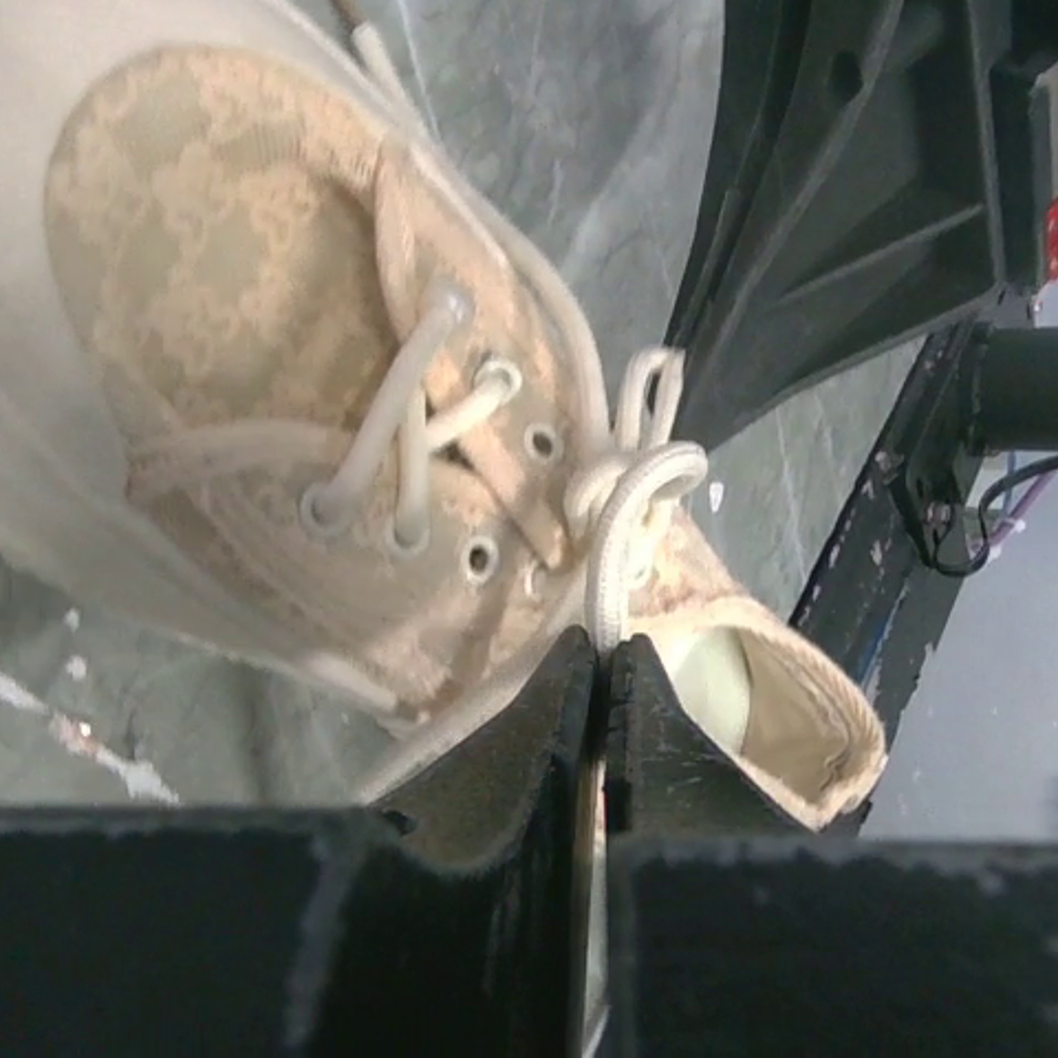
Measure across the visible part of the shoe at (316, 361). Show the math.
Real size ≈ 8.9 cm
Opposite edges: (146, 619), (447, 163)
Apparent size = √((447 − 146)² + (619 − 163)²) = 546 px
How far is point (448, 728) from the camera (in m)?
0.17
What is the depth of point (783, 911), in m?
0.03
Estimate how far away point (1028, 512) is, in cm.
61.1
